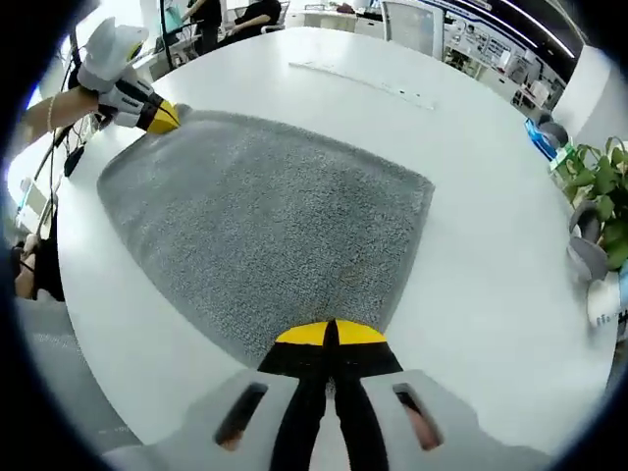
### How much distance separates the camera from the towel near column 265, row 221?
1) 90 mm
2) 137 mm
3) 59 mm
2)

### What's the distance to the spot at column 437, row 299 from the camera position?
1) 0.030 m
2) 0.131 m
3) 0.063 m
2)

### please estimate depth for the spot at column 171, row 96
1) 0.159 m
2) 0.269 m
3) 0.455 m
2)

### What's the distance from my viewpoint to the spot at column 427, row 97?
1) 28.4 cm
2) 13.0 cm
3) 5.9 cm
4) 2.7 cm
1)

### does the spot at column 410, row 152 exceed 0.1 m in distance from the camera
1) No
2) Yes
2)

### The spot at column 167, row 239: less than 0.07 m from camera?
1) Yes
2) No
2)

